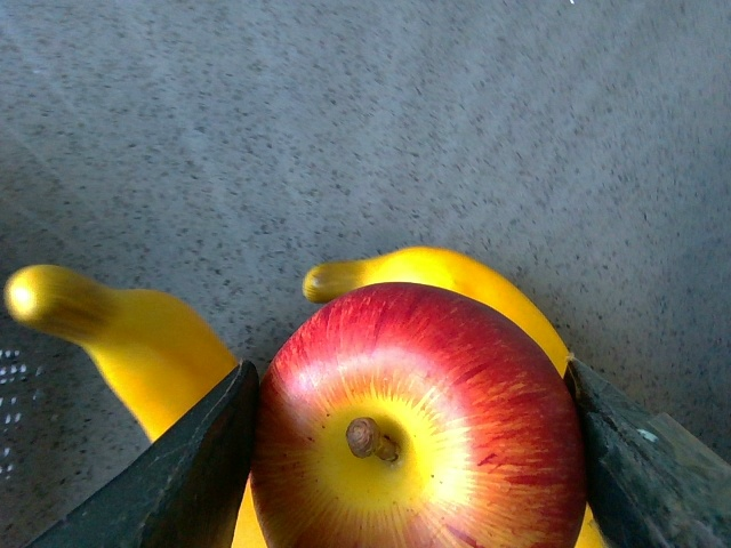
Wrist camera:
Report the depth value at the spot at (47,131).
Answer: 231 millimetres
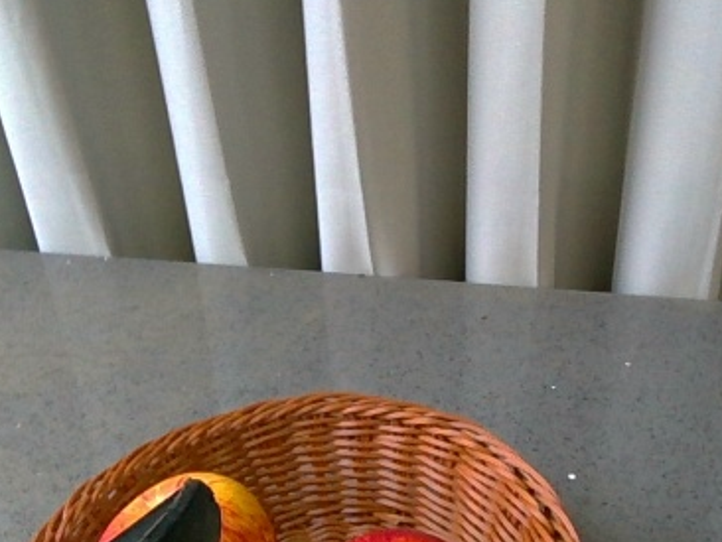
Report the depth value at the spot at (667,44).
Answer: 568 millimetres
